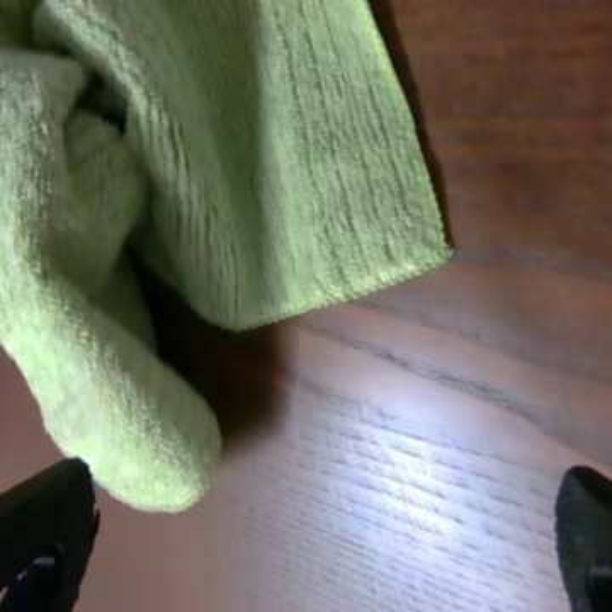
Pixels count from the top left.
the green cloth @ x=187, y=126 along-axis offset from the gripper tips (centimeters)	9.9
lateral correction for the green cloth @ x=187, y=126 (centimeters; positive means right)	-4.0
